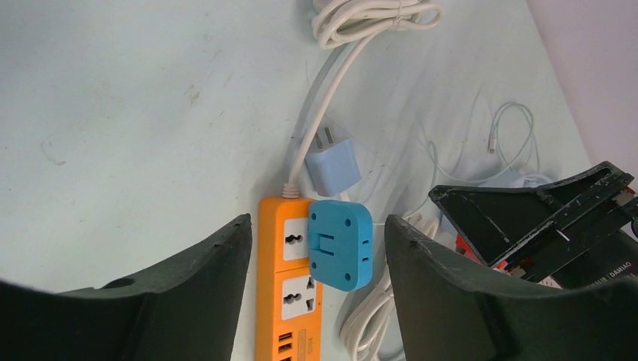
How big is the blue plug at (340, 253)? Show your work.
Actual span ≈ 6.6 cm
Opposite edges: (340, 201), (340, 289)
Apparent span = 289 - 201 = 88 px
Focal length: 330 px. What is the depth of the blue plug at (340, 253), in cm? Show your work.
Distance from the camera = focal length · actual span / apparent span = 330 · 6.6 / 88 = 24.8 cm
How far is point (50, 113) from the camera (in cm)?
19.2
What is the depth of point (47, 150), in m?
0.192
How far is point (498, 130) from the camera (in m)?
0.500
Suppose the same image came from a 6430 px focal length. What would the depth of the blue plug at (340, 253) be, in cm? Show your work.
Distance from the camera = focal length · actual span / apparent span = 6430 · 6.6 / 88 = 482.2 cm
